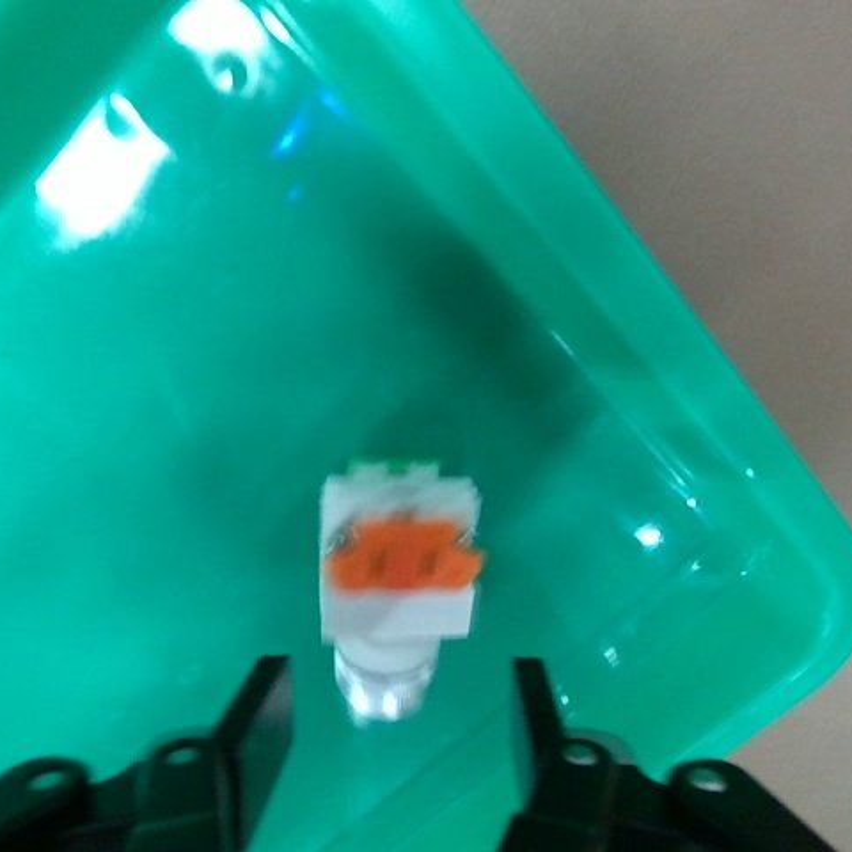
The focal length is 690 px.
Distance from the end of the fingers to the orange block at 400,577, please.
Answer:
Roughly 2.8 cm.
